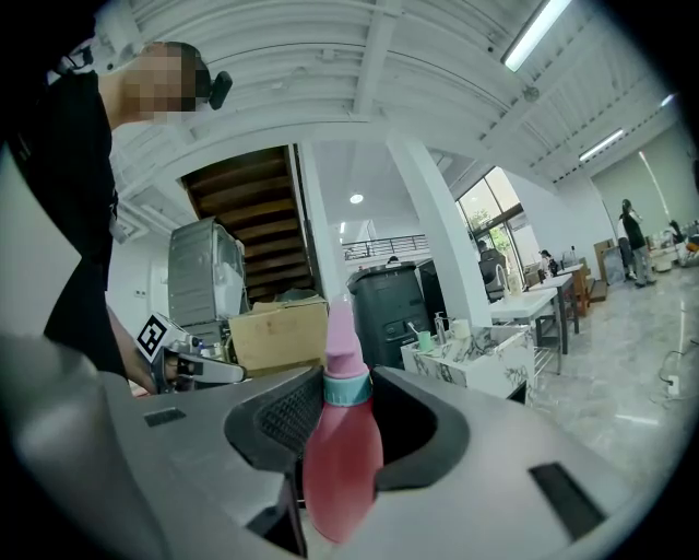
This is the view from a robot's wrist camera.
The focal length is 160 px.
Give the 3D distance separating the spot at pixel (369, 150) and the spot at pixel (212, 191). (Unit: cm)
255.5 cm.
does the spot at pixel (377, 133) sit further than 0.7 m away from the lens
Yes.
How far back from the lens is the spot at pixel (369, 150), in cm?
246.5 cm.
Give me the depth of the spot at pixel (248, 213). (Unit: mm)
1767 mm.
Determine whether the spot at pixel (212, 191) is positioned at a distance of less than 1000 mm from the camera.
No.
